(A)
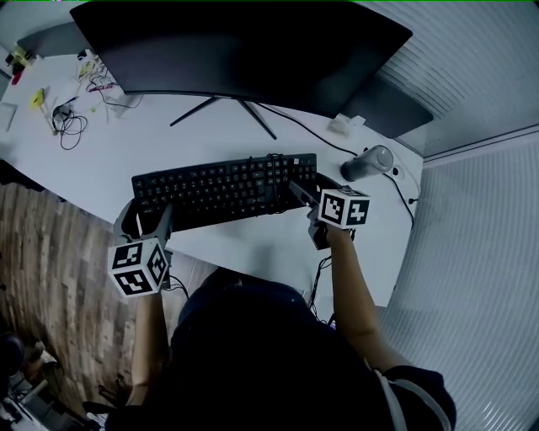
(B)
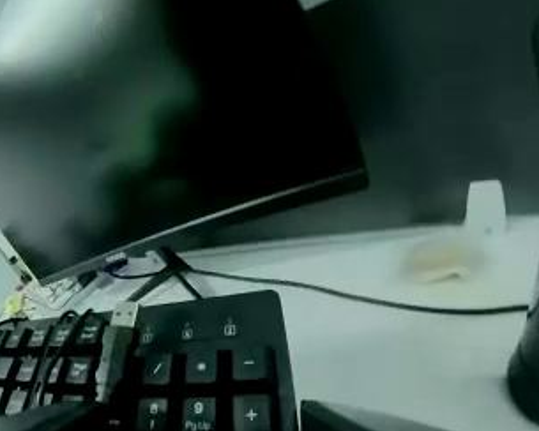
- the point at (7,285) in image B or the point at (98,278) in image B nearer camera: the point at (98,278) in image B
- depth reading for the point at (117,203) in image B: 269 mm
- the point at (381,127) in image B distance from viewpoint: 259 mm
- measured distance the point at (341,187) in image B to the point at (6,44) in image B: 390 mm
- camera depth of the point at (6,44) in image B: 196 mm
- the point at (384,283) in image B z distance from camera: 261 mm
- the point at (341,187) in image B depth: 216 mm
